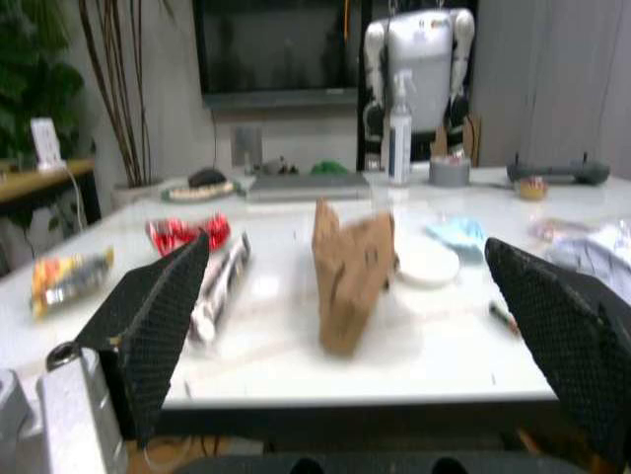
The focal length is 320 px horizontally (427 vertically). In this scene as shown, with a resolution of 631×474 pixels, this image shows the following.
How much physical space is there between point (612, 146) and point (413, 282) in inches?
43.93

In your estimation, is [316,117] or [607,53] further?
[316,117]

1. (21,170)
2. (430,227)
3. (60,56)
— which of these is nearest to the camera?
(430,227)

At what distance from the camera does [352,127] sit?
2.57 m

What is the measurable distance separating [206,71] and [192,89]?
0.23m

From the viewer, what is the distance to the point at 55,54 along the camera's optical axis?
95.42 inches

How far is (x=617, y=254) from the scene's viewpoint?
0.38m

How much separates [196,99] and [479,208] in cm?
242.6

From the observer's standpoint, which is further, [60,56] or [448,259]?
[60,56]

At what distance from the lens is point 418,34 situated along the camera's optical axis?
101.3cm

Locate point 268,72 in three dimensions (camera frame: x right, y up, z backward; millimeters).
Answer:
(-327, 926, -2369)

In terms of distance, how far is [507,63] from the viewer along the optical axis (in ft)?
5.93

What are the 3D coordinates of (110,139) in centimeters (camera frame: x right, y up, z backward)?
(-167.7, 61.5, -262.6)

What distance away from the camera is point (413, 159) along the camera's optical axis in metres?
1.12

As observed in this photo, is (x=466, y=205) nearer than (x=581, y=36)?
Yes

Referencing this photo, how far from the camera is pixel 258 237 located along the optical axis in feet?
1.79

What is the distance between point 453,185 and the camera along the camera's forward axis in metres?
0.82

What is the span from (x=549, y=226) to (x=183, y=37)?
2627 millimetres

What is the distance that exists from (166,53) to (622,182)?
2733 mm

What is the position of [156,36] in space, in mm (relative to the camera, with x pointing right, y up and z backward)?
(-1205, 1168, -2434)

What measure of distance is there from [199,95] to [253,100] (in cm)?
48.7

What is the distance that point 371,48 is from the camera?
1.08m

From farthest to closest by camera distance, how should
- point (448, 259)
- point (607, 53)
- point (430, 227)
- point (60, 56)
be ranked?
point (60, 56) → point (607, 53) → point (430, 227) → point (448, 259)
